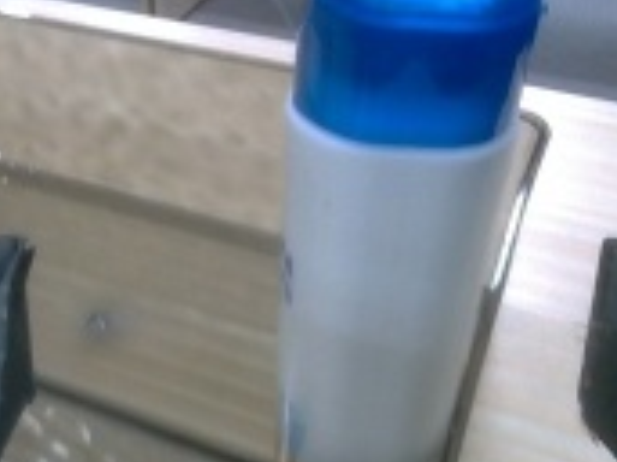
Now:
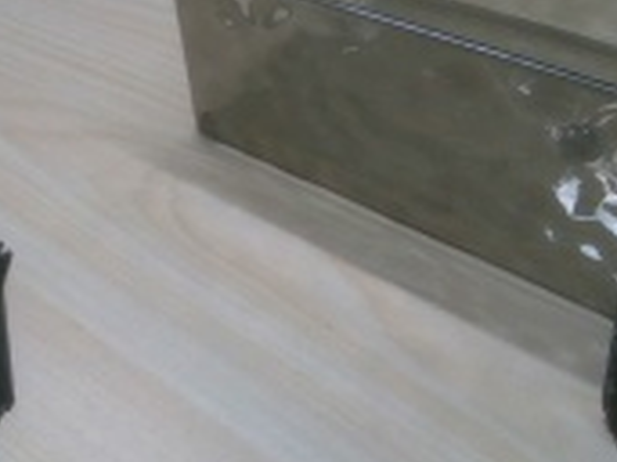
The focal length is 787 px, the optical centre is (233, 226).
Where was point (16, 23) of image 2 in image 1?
out of view
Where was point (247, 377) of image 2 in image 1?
out of view
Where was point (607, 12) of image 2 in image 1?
[145, 171]
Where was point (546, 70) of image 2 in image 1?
out of view
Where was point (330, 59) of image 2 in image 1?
out of view
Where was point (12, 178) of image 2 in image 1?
out of view
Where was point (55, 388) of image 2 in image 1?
out of view
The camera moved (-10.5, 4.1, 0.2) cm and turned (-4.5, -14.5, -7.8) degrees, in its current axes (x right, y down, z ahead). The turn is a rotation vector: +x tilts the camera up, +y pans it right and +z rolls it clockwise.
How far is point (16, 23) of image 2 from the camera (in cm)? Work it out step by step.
Same point in image 1: out of view, so can't triangulate
Depth by eye ≈ 40.2 cm
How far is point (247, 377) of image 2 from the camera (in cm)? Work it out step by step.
Same point in image 1: out of view, so can't triangulate
Depth by eye ≈ 23.0 cm
